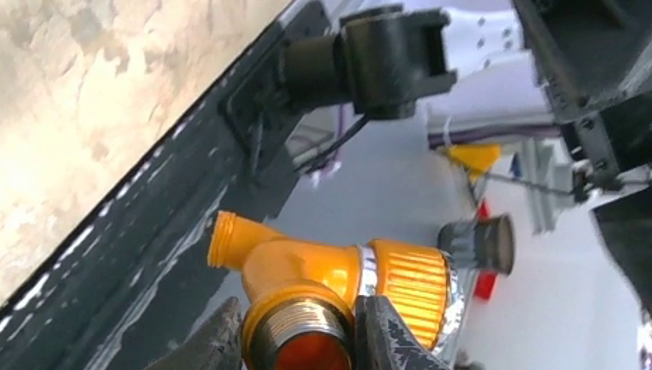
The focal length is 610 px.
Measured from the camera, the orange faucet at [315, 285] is 0.139 metres away.
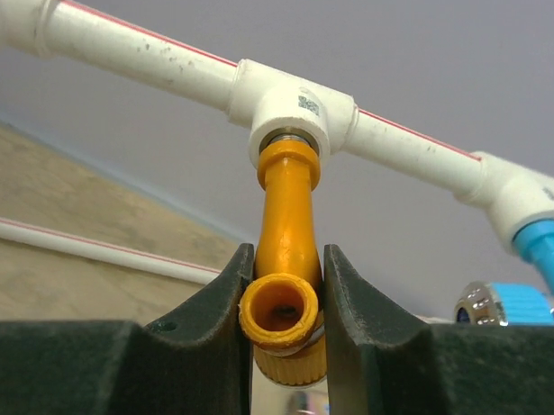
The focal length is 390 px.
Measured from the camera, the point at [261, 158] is 0.168 metres away.
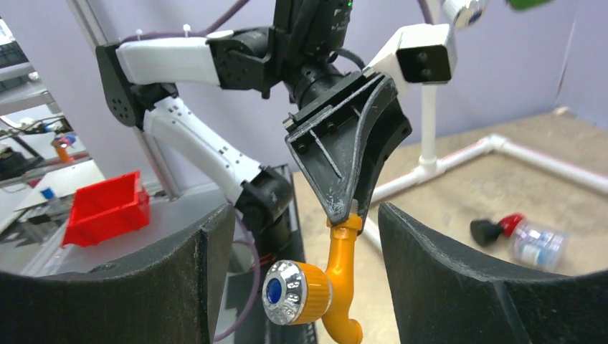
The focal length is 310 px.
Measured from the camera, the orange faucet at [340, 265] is 0.219 metres away.
